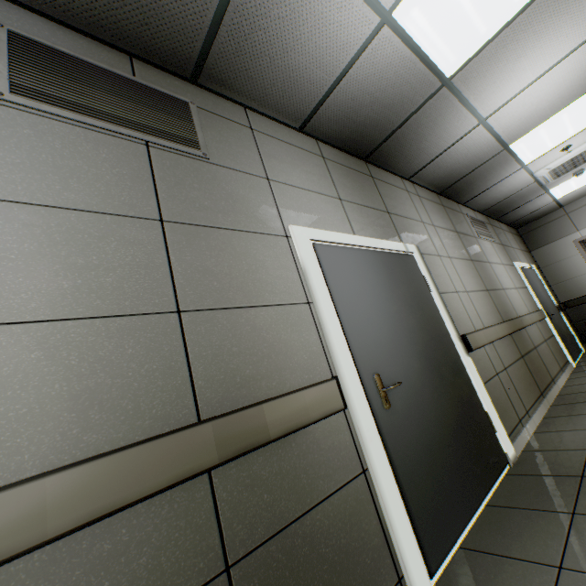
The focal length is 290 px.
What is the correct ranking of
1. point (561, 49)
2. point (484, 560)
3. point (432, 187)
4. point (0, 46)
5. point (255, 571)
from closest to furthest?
point (255, 571)
point (0, 46)
point (484, 560)
point (561, 49)
point (432, 187)

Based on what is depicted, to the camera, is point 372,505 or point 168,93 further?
point 168,93

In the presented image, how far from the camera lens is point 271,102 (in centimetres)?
234

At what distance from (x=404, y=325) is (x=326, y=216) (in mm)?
1101

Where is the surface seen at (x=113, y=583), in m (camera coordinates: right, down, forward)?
(-0.53, 0.86, 0.86)

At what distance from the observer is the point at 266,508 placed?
1.20 m

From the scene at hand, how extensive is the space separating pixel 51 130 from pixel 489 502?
3.44m

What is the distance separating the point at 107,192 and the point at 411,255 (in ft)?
8.92

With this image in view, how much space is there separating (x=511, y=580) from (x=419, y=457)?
617 mm

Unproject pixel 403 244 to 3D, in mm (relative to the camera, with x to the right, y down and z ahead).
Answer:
(1141, -497, 3031)

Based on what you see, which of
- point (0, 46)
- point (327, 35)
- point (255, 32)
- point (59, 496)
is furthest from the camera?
point (327, 35)

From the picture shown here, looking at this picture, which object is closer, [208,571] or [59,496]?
[59,496]

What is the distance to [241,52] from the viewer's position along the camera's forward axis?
1.95 m

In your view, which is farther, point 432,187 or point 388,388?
point 432,187

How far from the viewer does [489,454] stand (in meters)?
2.38

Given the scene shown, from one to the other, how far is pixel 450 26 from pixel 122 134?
247cm

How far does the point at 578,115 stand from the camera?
3.77 metres

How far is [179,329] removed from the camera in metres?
1.29

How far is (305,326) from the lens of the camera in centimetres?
176

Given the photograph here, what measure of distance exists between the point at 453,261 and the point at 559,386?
261 cm

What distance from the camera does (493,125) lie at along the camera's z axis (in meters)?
3.46

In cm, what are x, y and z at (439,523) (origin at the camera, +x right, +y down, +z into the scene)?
(87, 136, 173)

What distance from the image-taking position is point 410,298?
8.74ft
